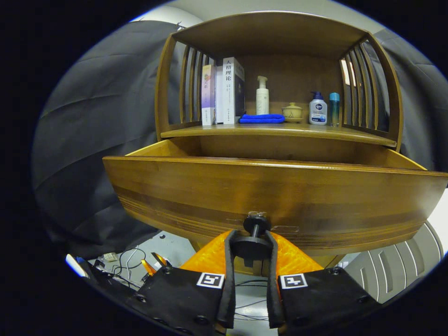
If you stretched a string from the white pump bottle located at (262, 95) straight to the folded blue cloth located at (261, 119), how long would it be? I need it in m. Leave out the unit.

0.116

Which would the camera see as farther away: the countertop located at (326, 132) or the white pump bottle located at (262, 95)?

white pump bottle

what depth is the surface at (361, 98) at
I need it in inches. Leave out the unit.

10.6

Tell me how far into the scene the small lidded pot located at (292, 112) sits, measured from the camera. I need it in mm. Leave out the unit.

438

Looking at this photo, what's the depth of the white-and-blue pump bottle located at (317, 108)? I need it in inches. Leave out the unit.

15.8

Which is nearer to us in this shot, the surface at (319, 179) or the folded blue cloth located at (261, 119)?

surface at (319, 179)

